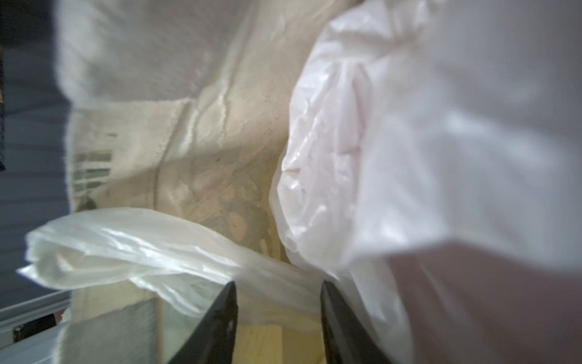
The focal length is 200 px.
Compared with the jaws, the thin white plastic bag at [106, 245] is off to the left.
